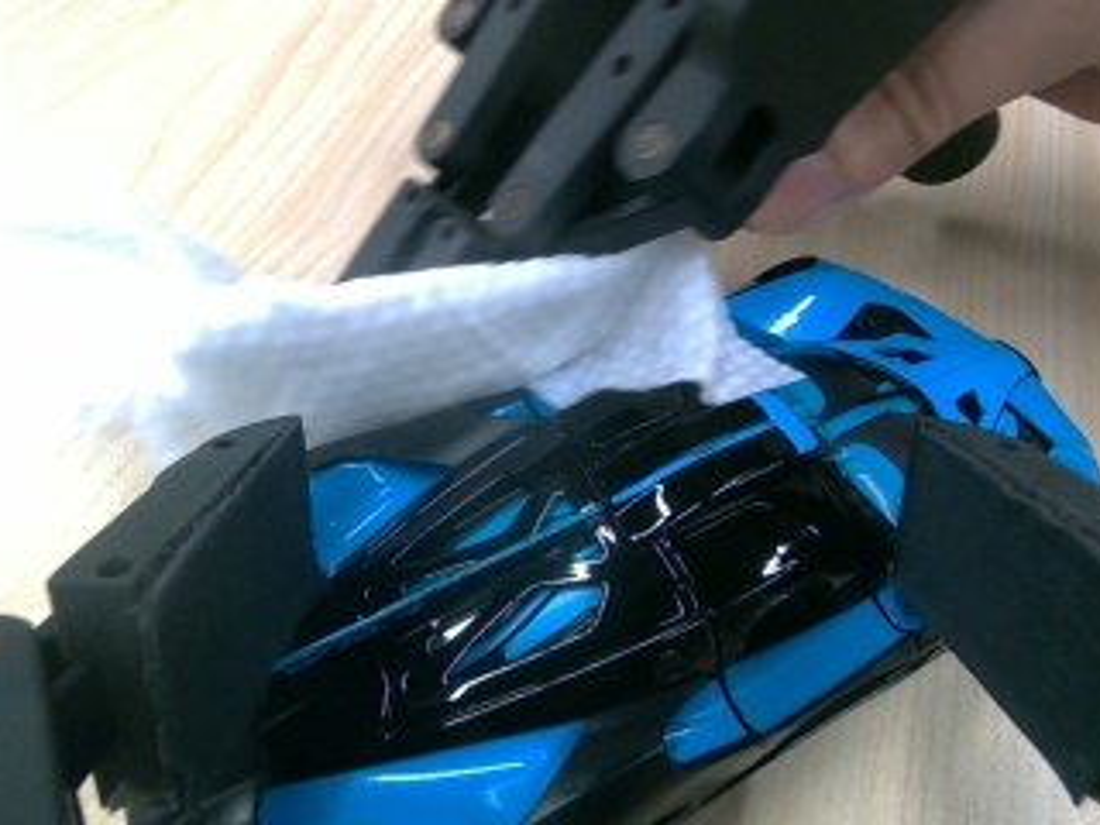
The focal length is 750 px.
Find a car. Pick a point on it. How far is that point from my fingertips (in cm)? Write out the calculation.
Where the fingertips would meet: pixel (596, 462), depth ≈ 11.4 cm
Car: pixel (610, 610), depth ≈ 9.1 cm
Forward = object depth - fingertip depth = 9.1 - 11.4 = -2.3 cm
Right of the fingertips ≈ 0.0 cm
Down from the fingertips ≈ 1.7 cm
Total distance = √(forward² + right² + down²) = √((-2.3)² + 0.0² + 1.7²) = 2.9 cm
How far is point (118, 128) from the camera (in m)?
0.20
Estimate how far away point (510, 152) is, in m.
0.13
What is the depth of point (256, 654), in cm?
7.3
